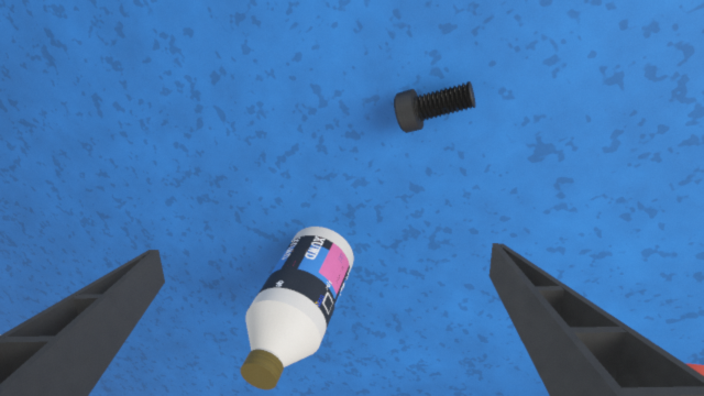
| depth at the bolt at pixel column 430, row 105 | 308 millimetres |
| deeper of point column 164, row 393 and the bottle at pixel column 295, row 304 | point column 164, row 393 |
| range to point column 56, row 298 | 634 millimetres |
